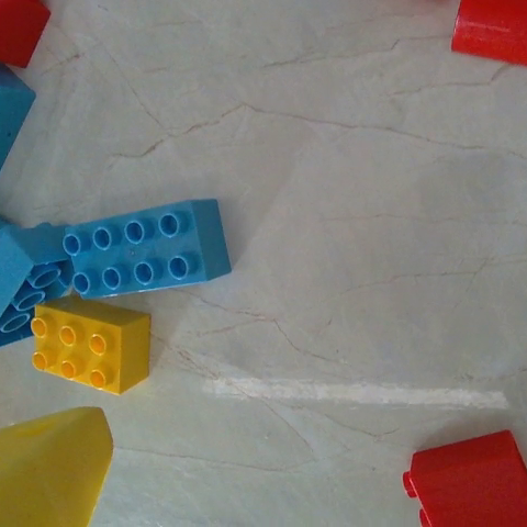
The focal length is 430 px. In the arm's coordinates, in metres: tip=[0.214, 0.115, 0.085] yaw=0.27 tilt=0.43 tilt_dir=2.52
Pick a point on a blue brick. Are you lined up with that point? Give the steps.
Blue brick: pixel (171, 246)
Where the gripper would land: (378, 331)
Offset right in the picture ≈ -0.076 m
Offset up in the picture ≈ 0.034 m
Picture right, in the arm's axes = (cos(yaw), sin(yaw)) = (cos(0.27), sin(0.27)) = (0.964, 0.267)
Picture up, in the arm's axes = (-sin(yaw), cos(yaw)) = (-0.267, 0.964)
Move = offset right × picture right + offset up × picture up = -0.076 × (0.964, 0.267) + 0.034 × (-0.267, 0.964) = (-0.082, 0.012) m
Target = tip + move = (0.214, 0.115) + (-0.082, 0.012) = (0.132, 0.127) m
Length of the move = √((-0.082)² + 0.012²) = 0.083 m
Lined up (within 0.02 m)? 0.083 ≥ 0.02, so no
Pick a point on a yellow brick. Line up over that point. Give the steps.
Yellow brick: pixel (93, 345)
Where the gripper would land: (378, 331)
Offset right in the picture ≈ -0.117 m
Offset up in the picture ≈ -0.008 m
Picture right, in the arm's axes = (cos(yaw), sin(yaw)) = (cos(0.27), sin(0.27)) = (0.964, 0.267)
Picture up, in the arm's axes = (-sin(yaw), cos(yaw)) = (-0.267, 0.964)
Move = offset right × picture right + offset up × picture up = -0.117 × (0.964, 0.267) + (-0.008) × (-0.267, 0.964) = (-0.111, -0.039) m
Target = tip + move = (0.214, 0.115) + (-0.111, -0.039) = (0.103, 0.076) m
Length of the move = √((-0.111)² + (-0.039)²) = 0.118 m
Lined up before moving (within 0.02 m)? 0.118 ≥ 0.02, so no
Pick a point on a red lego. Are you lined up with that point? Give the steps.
Red lego: pixel (473, 482)
Where the gripper would land: (378, 331)
Offset right in the picture ≈ 0.035 m
Offset up in the picture ≈ -0.049 m
Picture right, in the arm's axes = (cos(yaw), sin(yaw)) = (cos(0.27), sin(0.27)) = (0.964, 0.267)
Picture up, in the arm's axes = (-sin(yaw), cos(yaw)) = (-0.267, 0.964)
Move = offset right × picture right + offset up × picture up = 0.035 × (0.964, 0.267) + (-0.049) × (-0.267, 0.964) = (0.047, -0.038) m
Target = tip + move = (0.214, 0.115) + (0.047, -0.038) = (0.261, 0.077) m
Length of the move = √(0.047² + (-0.038)²) = 0.060 m
Lined up (within 0.02 m)? 0.060 ≥ 0.02, so no
